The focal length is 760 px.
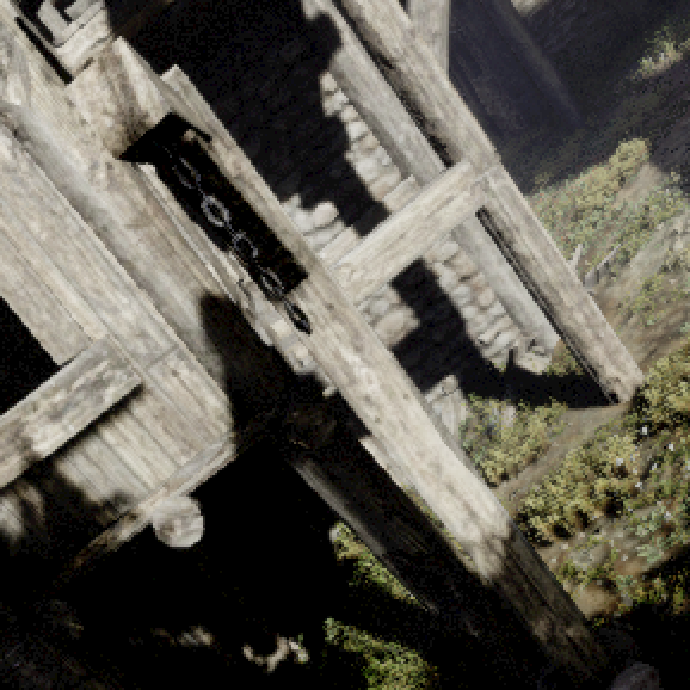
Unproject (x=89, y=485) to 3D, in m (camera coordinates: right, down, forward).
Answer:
(-1.59, 0.89, 4.65)

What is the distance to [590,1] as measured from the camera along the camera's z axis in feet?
57.2

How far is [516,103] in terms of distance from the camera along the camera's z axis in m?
17.5

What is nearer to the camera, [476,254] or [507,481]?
[507,481]

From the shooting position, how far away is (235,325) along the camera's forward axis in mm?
4645

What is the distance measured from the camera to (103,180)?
4.48m

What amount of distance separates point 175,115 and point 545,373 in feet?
24.4

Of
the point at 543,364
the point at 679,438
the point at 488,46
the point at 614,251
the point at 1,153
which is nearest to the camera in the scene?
the point at 1,153

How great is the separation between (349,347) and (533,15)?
1587 centimetres

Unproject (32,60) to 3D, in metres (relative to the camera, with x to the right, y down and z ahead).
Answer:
(-1.66, -1.44, 4.45)

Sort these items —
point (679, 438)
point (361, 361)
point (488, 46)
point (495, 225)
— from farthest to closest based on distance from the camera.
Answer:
point (488, 46) → point (495, 225) → point (679, 438) → point (361, 361)

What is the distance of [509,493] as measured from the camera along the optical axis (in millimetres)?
7797

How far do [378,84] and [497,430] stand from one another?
160 inches

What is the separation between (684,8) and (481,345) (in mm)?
10118

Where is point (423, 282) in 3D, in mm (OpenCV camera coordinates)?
(945, -655, 9557)

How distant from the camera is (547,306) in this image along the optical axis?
7479mm

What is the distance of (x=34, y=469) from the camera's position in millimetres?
4595

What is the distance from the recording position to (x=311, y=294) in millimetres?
3425

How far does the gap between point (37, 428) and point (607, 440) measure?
4788 mm

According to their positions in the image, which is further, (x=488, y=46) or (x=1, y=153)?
(x=488, y=46)

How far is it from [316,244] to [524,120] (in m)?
9.94

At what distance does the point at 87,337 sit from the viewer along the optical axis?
4547mm
